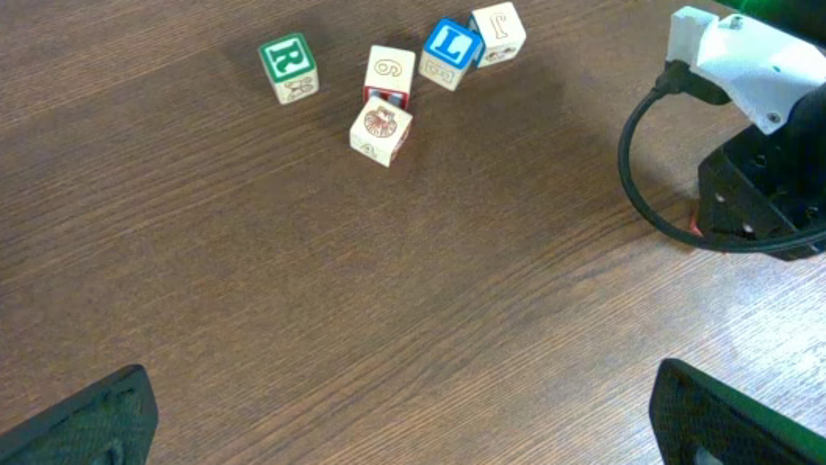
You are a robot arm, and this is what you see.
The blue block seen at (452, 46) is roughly 32 mm across.
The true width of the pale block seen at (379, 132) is 33 mm.
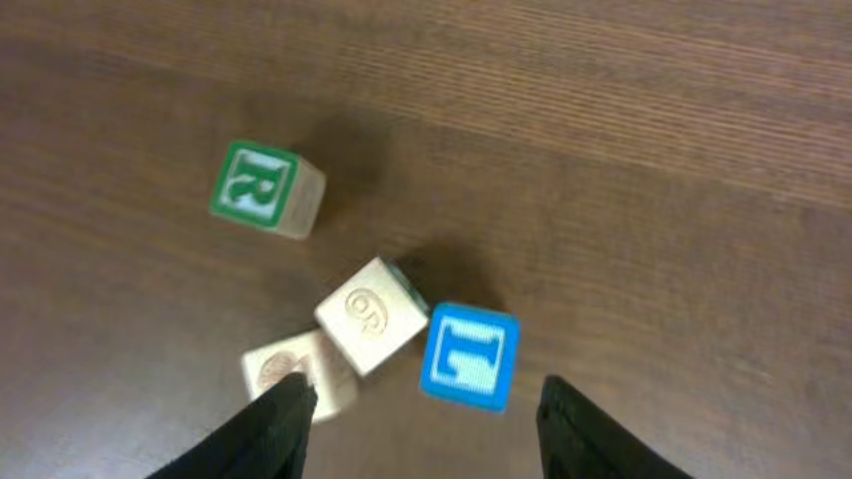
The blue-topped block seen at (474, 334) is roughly 29 mm across.
